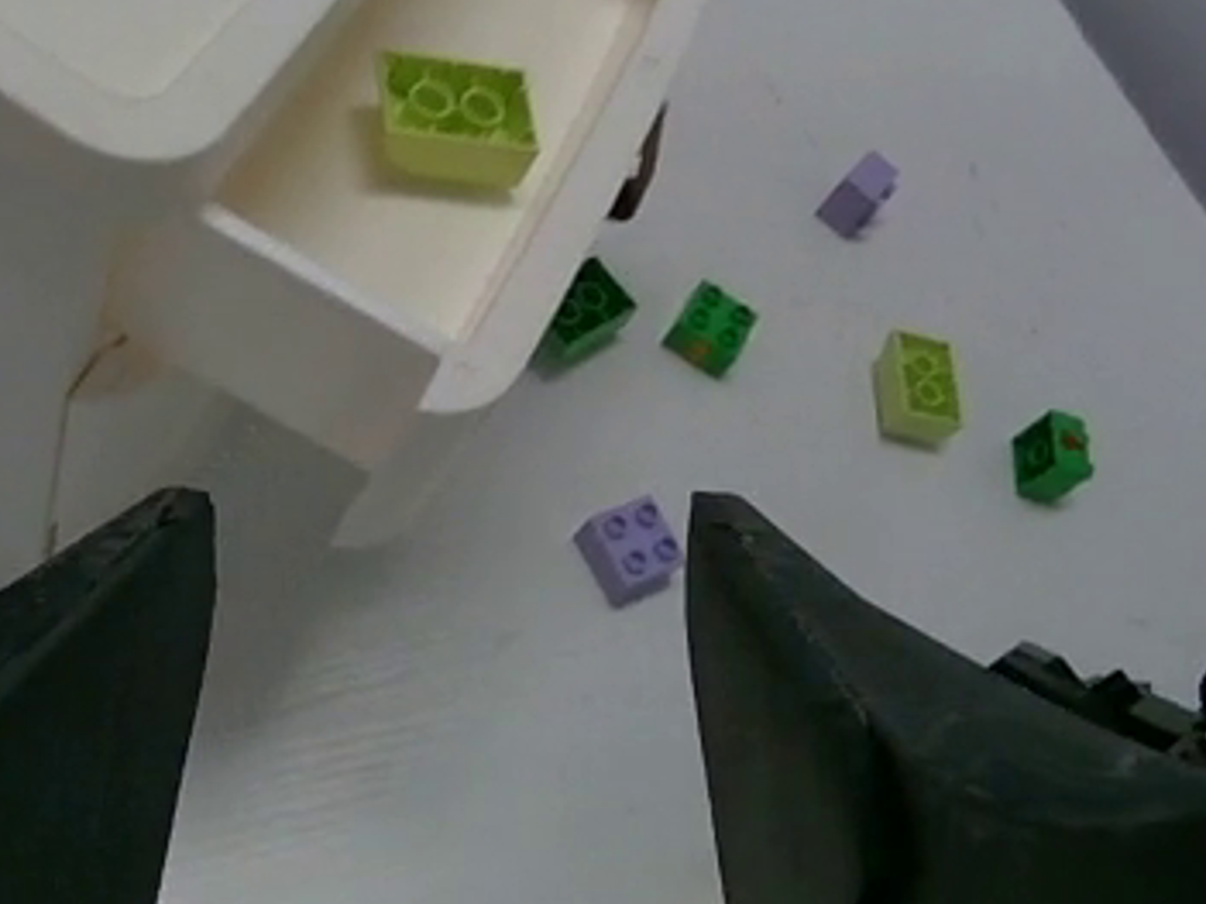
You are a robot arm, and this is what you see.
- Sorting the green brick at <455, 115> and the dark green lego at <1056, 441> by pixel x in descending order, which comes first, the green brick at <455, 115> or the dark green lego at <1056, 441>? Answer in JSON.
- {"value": "the dark green lego"}
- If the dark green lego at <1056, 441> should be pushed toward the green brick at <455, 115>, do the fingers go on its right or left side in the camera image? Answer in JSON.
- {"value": "right"}
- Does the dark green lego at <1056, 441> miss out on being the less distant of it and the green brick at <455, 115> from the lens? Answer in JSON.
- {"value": "yes"}
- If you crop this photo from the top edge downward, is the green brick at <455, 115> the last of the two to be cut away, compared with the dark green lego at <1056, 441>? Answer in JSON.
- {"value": "no"}
